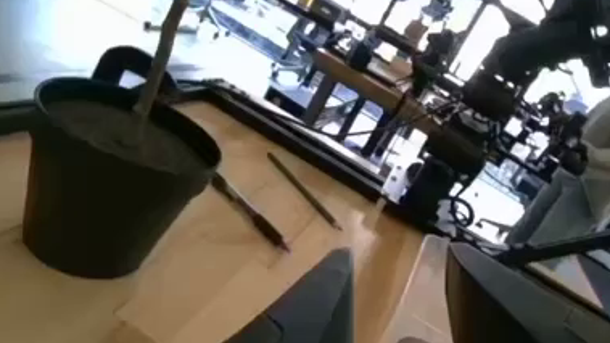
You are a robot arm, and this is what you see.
point (512, 318) camera distance ... 0.070 meters.
depth offset point (84, 49) relative to point (493, 255) ... 2.652 meters.
point (387, 289) camera distance ... 0.541 meters.
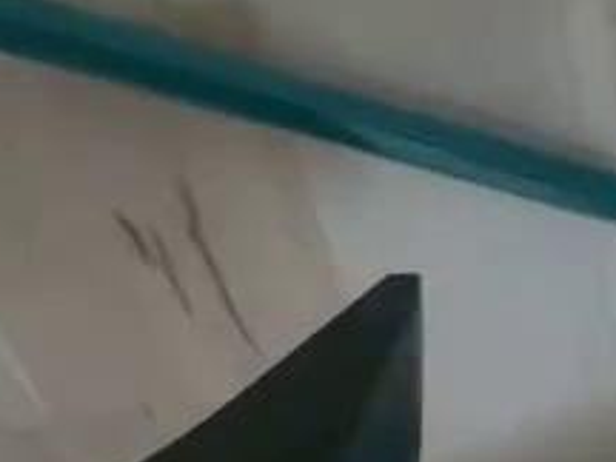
point (260, 35) camera distance ... 0.114 meters.
depth offset point (198, 163) relative to point (235, 437) ... 0.053 meters.
point (526, 443) camera distance ... 0.157 meters.
